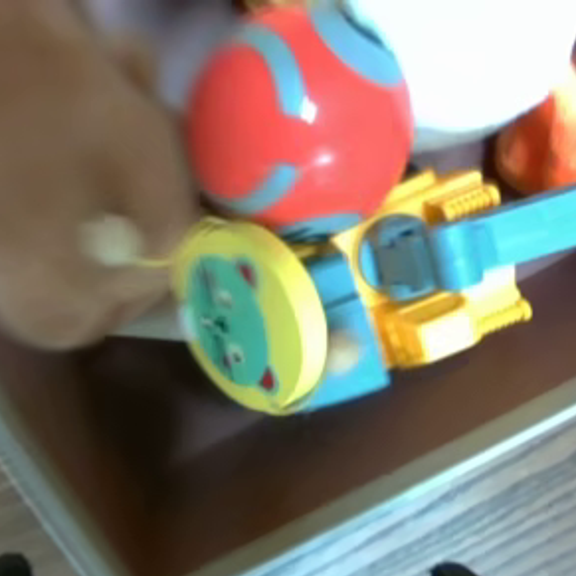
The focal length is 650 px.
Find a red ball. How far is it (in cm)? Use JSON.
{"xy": [299, 111], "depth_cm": 14.4}
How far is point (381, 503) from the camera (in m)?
0.169
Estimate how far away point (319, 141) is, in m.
0.147
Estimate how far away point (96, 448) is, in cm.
20.8
